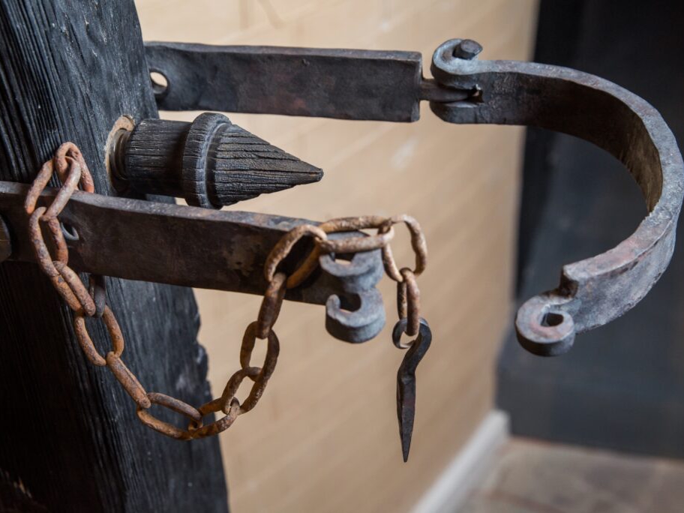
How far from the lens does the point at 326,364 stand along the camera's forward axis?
4.49 feet

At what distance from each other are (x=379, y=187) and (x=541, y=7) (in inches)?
26.2

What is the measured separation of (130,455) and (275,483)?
0.70 meters

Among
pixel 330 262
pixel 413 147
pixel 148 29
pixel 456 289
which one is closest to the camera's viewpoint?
pixel 330 262

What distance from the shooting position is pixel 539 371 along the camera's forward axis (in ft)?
6.63

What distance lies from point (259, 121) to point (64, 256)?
0.55m

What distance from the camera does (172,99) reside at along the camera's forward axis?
0.66 metres

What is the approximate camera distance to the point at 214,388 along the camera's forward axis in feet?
3.68

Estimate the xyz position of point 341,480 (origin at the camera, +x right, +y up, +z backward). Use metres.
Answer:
(0.00, -0.41, -1.52)

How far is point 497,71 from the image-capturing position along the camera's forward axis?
62 cm

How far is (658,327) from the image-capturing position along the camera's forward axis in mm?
1937

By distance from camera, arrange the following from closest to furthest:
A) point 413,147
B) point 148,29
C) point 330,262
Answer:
point 330,262 → point 148,29 → point 413,147

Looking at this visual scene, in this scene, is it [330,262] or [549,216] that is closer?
[330,262]

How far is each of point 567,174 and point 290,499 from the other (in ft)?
3.40

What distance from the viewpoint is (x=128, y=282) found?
605 millimetres

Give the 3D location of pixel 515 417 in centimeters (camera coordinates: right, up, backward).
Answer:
(45, -41, -212)

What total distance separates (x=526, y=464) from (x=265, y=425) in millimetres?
1011

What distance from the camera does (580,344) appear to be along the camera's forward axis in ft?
6.50

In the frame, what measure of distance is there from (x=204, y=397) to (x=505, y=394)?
1.45 metres

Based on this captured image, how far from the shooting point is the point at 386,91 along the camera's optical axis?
2.10ft

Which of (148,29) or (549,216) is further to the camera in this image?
(549,216)

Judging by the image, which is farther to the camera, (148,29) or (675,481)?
(675,481)

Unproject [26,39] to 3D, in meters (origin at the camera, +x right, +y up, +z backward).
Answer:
(-0.19, 0.13, -0.50)
